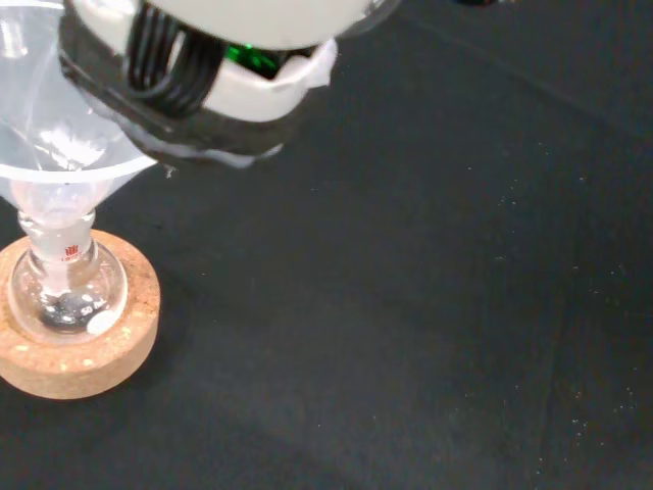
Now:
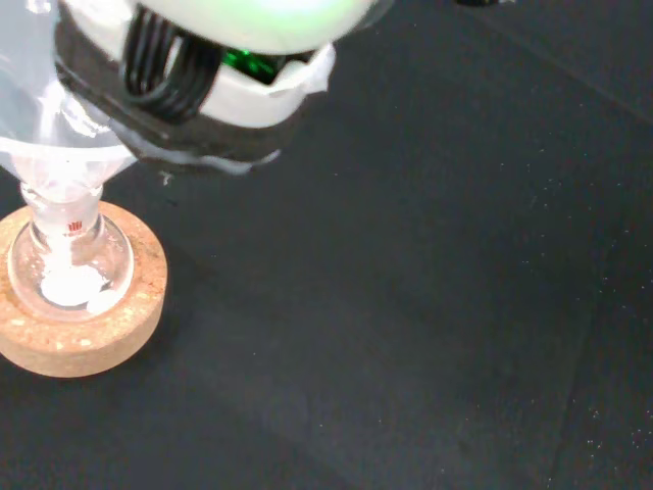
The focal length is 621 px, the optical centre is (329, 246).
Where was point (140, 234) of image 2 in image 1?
[131, 257]
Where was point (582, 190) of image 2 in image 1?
[547, 187]
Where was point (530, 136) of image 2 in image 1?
[494, 140]
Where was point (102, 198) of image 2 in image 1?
[93, 226]
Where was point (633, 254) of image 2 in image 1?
[600, 243]
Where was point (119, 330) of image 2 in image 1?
[119, 348]
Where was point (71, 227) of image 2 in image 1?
[68, 251]
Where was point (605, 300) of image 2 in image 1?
[578, 288]
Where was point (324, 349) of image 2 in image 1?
[316, 354]
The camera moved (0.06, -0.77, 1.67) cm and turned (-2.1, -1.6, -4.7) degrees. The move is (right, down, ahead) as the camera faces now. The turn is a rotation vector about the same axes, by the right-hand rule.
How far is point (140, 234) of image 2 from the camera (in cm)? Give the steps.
In image 1: (131, 257)
Lens distortion: small
Without the rotation = (131, 257) rotated by (2.1, 1.6, 4.7) degrees = (151, 219)
Parallax in y = 219 - 234 = -15 px
Pixels from centre = 219 - 246 = -27 px
Depth = (focal length · move down - pixels from centre · move ahead) / parallax = (621 · (-0.77) - (-27) · 1.67) / (-15) = (-478.17 - (-45.09)) / (-15) = -433.08 / (-15) = 28.9 cm
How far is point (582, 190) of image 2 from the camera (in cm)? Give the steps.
In image 1: (547, 187)
Lens distortion: small
Without the rotation = (547, 187) rotated by (2.1, 1.6, 4.7) degrees = (573, 182)
Parallax in x = 573 - 582 = -9 px, too small to triangulate
Depth by eye ≈ 45.0 cm
